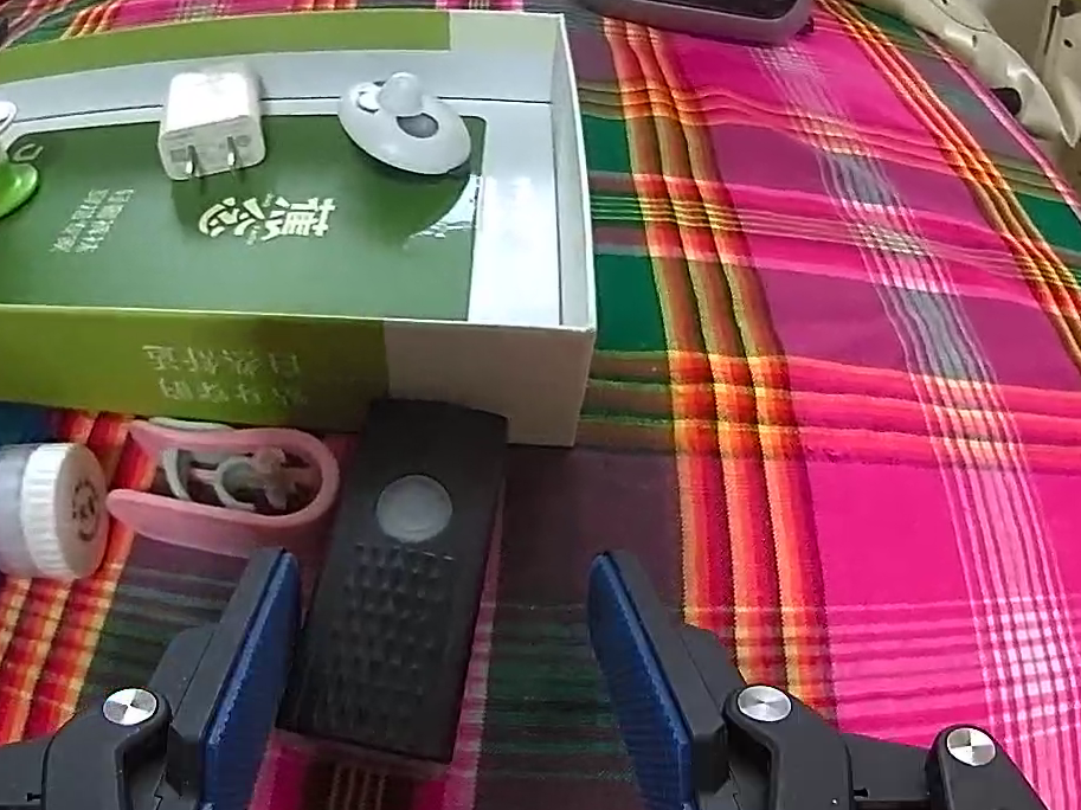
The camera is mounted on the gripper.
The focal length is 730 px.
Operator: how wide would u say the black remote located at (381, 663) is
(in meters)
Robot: about 0.025 m
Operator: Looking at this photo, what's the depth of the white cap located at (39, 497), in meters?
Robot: about 0.117 m
